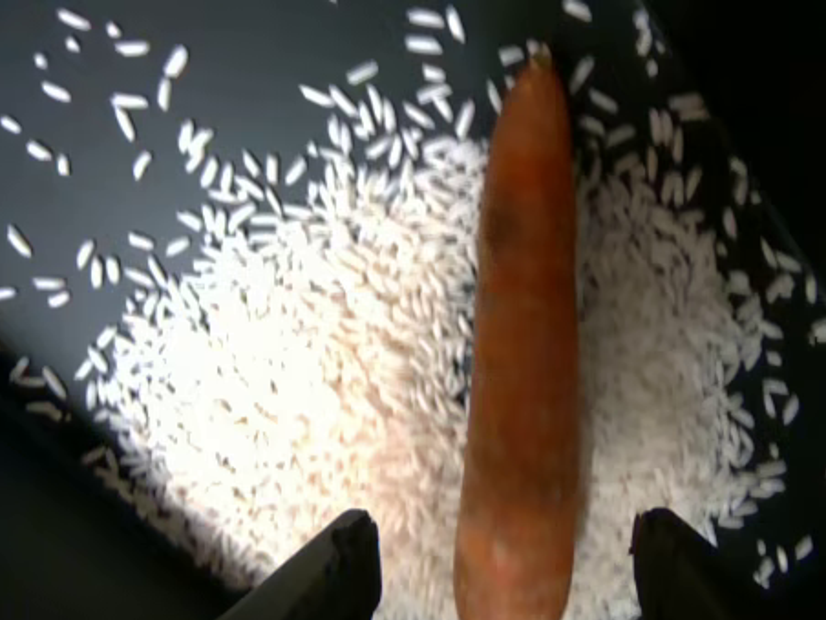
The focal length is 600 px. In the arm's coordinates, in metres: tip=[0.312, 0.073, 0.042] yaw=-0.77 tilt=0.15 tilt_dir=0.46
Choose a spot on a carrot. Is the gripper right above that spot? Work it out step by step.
Carrot: at (523, 450)
Spot straight below the gripper: (490, 459)
Offset right in the image ≈ 0.006 m
Offset up in the image ≈ 0.002 m
Image right, in the arm's axes = (cos(yaw), sin(yaw)) = (cos(-0.77), sin(-0.77)) = (0.718, -0.696)
Image up, in the arm's axes = (-sin(yaw), cos(yaw)) = (0.696, 0.718)
Move = offset right × image right + offset up × image up = 0.006 × (0.718, -0.696) + 0.002 × (0.696, 0.718) = (0.006, -0.003) m
New position = tip + move = (0.312, 0.073) + (0.006, -0.003) = (0.318, 0.070) m
Distance to move = √(0.006² + (-0.003)²) = 0.007 m
Lined up (within 0.02 m)? 0.007 < 0.02, so yes
